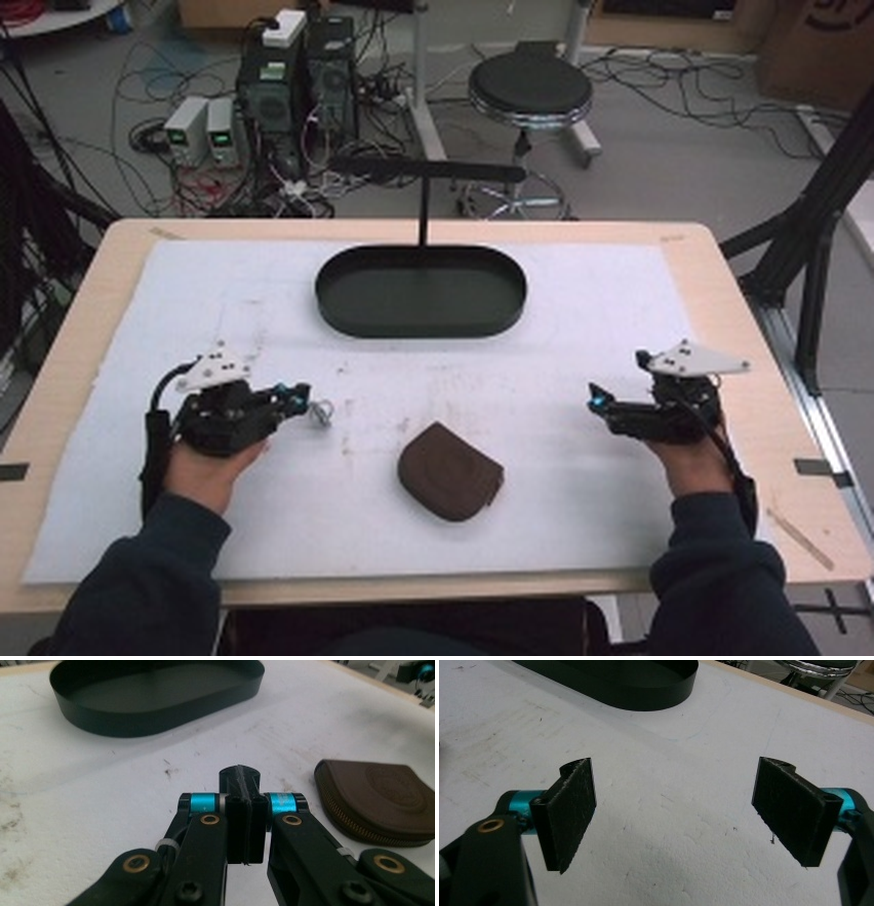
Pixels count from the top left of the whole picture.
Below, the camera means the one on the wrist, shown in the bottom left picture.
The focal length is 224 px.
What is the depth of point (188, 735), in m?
0.251
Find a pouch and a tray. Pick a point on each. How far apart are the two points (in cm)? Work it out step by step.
Pouch: pixel (382, 798), depth ≈ 18.8 cm
Tray: pixel (154, 716), depth ≈ 22.7 cm
Difference in the image plane ≈ 22.0 cm
Depth difference = 22.7 - 18.8 = 3.9 cm
Total distance = √(difference in the image plane² + depth difference²) = √(22.0² + 3.9²) = 22.3 cm
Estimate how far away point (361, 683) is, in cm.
45.9
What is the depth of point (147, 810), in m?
0.179
